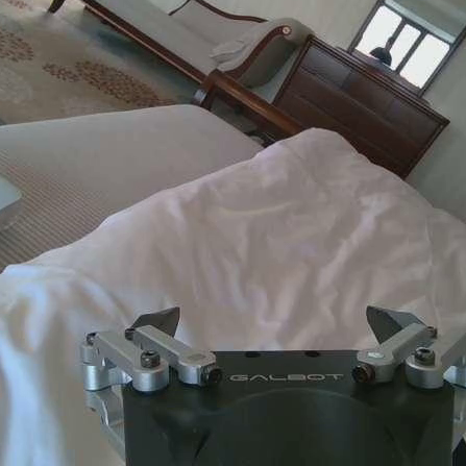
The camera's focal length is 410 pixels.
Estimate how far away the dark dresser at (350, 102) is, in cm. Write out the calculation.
True span ≈ 110.7 cm
Endpoints: (291, 71), (430, 144)
Apparent span = √((430 - 291)² + (144 - 71)²) = 157 px
Depth = focal length · true span / apparent span = 410 · 110.7 / 157 = 289.1 cm
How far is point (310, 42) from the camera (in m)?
2.88
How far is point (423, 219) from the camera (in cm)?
121.9
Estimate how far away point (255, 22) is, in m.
3.30
